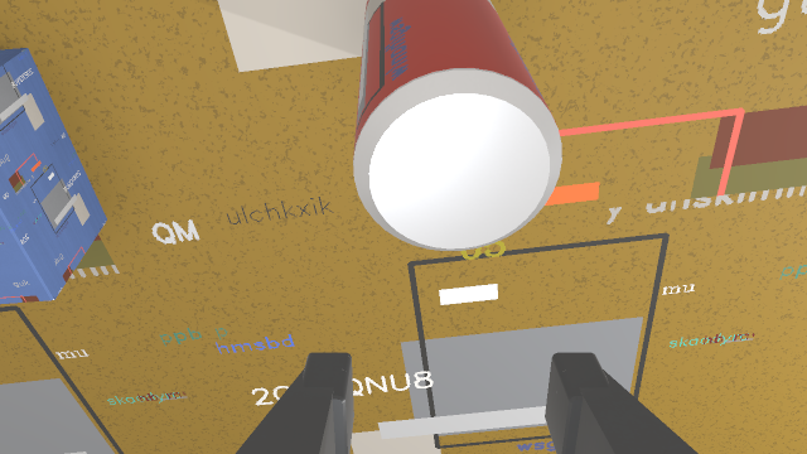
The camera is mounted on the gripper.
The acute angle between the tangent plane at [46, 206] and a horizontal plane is 90 degrees.
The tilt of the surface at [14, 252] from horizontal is 1 degree.
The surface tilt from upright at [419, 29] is 0 degrees.
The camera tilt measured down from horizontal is 54 degrees.
